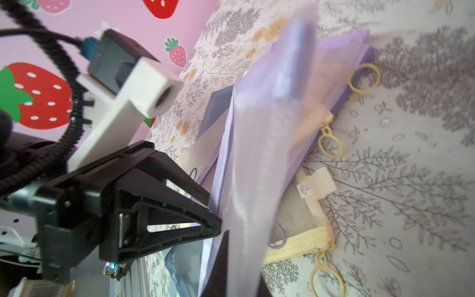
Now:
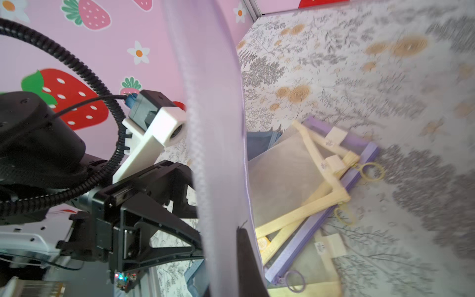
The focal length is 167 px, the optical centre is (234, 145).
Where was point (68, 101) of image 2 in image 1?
[44, 96]
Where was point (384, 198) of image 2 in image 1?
[385, 107]
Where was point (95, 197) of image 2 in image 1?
moved
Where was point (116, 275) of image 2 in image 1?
[108, 264]
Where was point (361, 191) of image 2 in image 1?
[352, 109]
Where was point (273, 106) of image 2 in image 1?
[250, 53]
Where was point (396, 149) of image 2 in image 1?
[398, 42]
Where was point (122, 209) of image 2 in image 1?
moved
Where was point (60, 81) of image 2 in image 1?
[31, 75]
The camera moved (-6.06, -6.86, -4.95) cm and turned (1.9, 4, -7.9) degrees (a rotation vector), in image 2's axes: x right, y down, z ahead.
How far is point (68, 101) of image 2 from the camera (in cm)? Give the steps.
Match in image 1: (44, 96)
Lens distortion: small
Without the rotation = (44, 96) rotated by (-1.9, -4, 7.9) degrees = (27, 70)
Parallax in x = 27 - 68 = -41 px
Pixels from centre = 27 - 234 = -207 px
Depth = (focal length · move right - pixels from centre · move ahead) / parallax = (167 · (-6.06) - (-207) · (-4.95)) / (-41) = (-1012.02 - 1024.65) / (-41) = -2036.67 / (-41) = 49.7 cm
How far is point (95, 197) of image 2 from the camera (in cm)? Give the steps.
Match in image 1: it moved, so can't triangulate
Depth ≈ 13.0 cm
